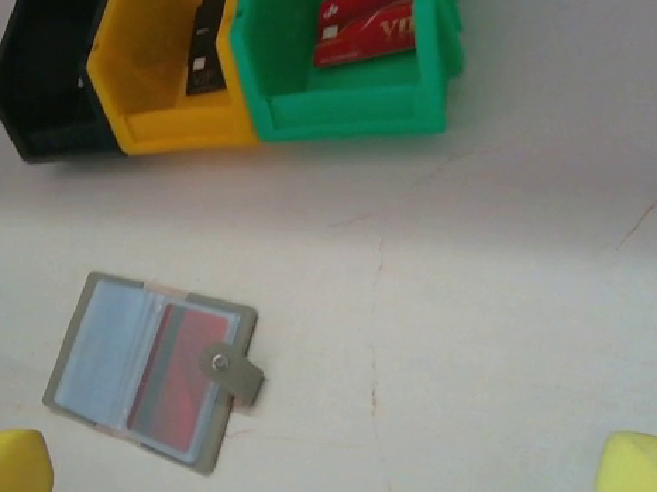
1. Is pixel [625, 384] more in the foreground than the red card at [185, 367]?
Yes
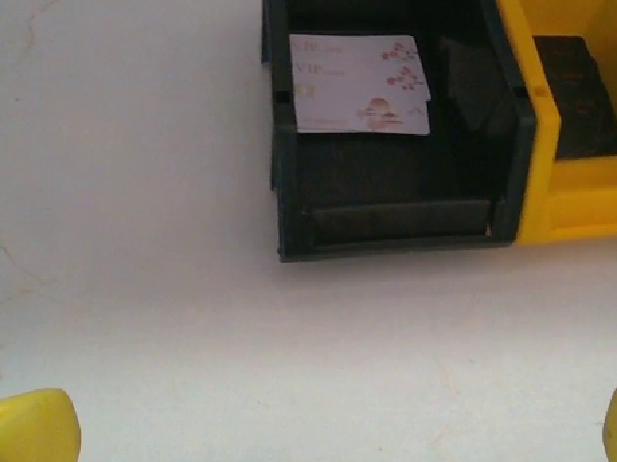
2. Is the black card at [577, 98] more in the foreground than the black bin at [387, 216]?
No
